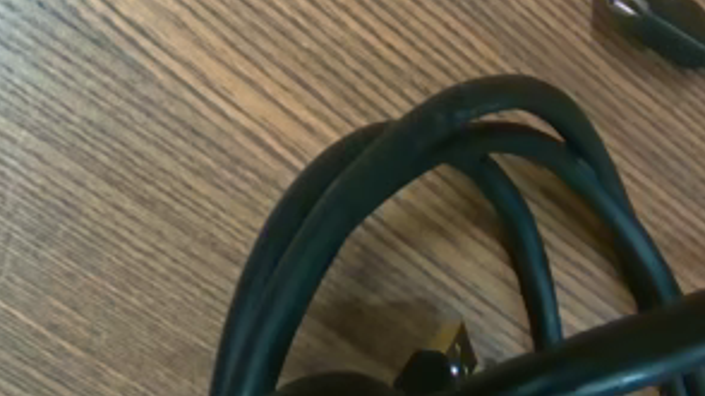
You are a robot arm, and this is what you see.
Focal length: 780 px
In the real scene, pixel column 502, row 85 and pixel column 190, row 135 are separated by 6.2 cm, point to point.
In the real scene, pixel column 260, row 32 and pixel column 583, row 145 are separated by 7.1 cm, point to point.
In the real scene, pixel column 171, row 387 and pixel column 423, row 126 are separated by 7.2 cm, point to point.
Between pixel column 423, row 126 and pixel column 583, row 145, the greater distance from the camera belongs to pixel column 583, row 145.
